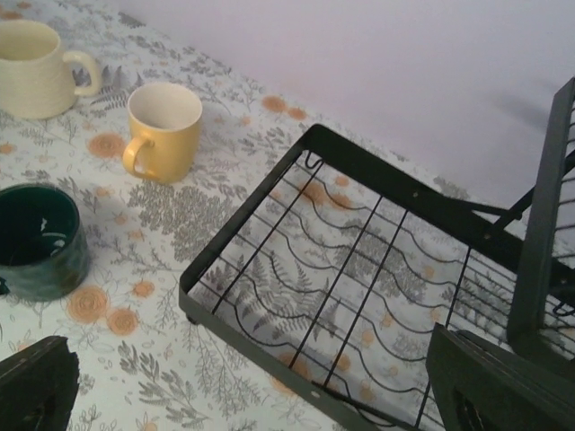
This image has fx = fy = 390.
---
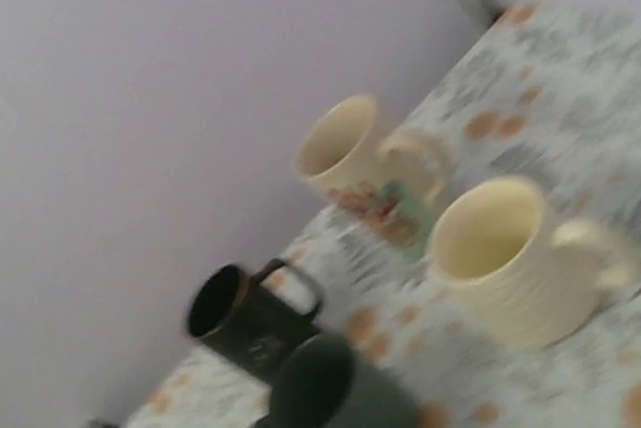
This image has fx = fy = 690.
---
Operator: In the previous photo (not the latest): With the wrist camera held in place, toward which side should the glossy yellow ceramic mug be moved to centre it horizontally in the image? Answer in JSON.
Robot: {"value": "right"}
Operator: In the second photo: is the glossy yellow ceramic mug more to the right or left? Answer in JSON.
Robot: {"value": "right"}
